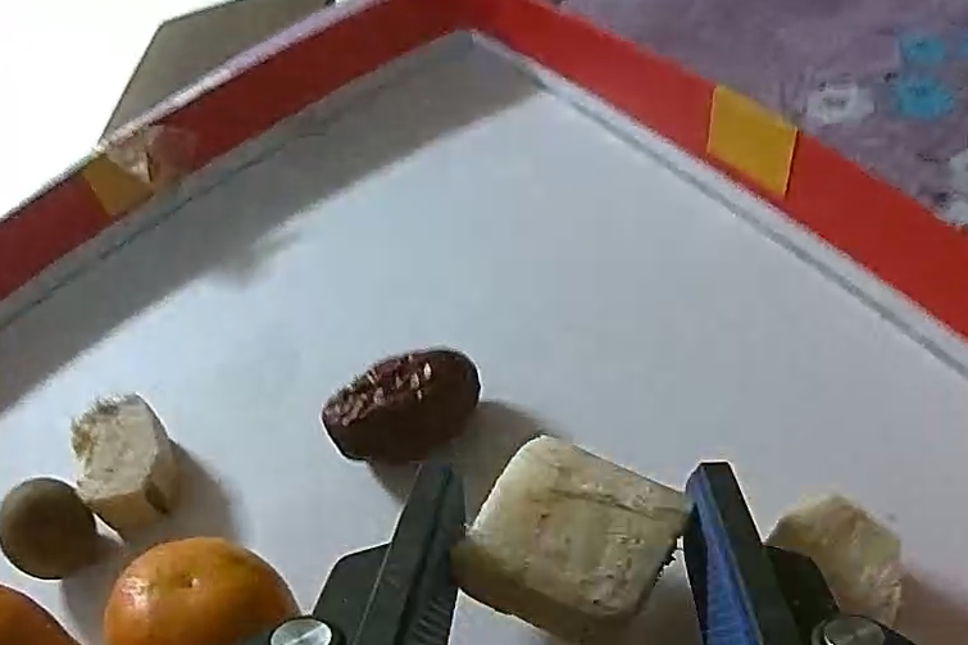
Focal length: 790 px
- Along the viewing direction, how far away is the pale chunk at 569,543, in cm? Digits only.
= 10.4
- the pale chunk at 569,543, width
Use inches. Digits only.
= 1.0
